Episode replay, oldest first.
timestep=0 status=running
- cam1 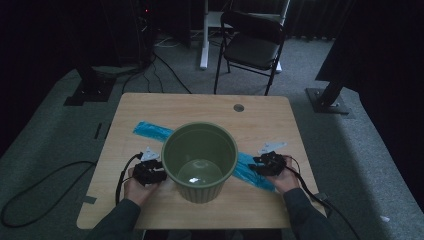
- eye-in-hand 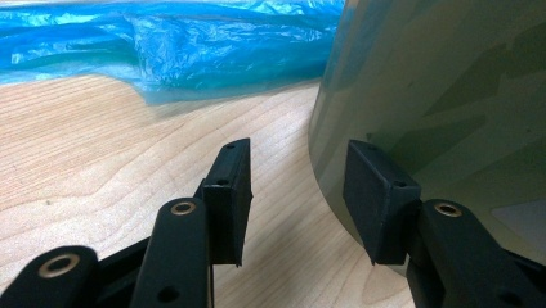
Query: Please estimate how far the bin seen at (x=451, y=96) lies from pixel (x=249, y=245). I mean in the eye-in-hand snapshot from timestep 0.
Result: 4.1 inches
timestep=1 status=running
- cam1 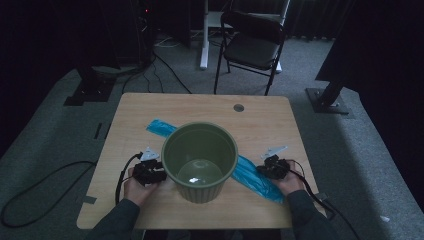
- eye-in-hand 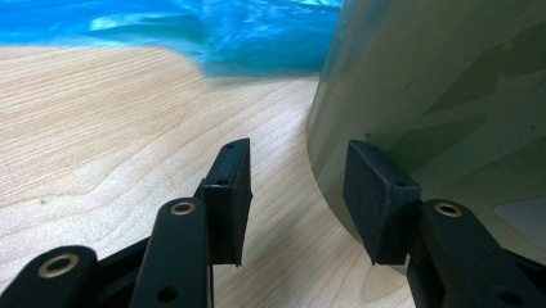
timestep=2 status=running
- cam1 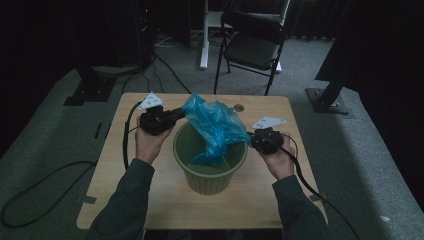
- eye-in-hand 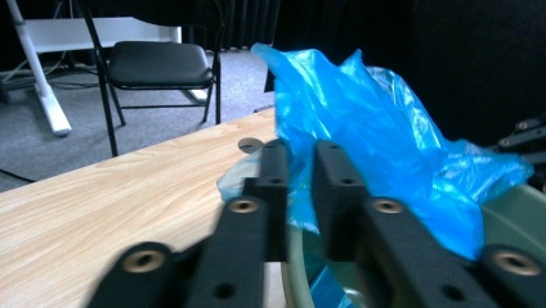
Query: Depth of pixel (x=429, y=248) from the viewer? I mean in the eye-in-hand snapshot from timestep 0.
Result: 2.4 inches
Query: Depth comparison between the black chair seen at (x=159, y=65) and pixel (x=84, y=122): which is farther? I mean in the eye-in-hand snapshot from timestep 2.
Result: Pixel (x=84, y=122)
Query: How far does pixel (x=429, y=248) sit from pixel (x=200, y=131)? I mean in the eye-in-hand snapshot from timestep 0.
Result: 5.2 inches
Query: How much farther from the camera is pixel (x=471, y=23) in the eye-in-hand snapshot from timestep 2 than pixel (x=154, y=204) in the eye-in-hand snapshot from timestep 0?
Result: 35.7 inches
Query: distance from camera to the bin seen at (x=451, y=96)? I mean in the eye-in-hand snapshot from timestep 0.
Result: 3.1 inches
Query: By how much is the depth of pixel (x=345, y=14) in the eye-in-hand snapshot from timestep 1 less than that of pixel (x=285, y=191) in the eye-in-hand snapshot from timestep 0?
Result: 1.8 inches
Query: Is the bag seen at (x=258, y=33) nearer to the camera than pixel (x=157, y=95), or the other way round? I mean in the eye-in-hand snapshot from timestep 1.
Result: Pixel (x=157, y=95)
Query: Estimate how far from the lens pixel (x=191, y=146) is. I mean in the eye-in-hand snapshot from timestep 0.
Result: 6.2 inches
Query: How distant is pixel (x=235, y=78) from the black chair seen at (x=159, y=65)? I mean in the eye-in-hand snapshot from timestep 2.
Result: 40.6 inches
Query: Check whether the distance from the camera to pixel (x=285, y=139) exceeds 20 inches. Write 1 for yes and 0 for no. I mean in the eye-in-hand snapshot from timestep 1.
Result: 0
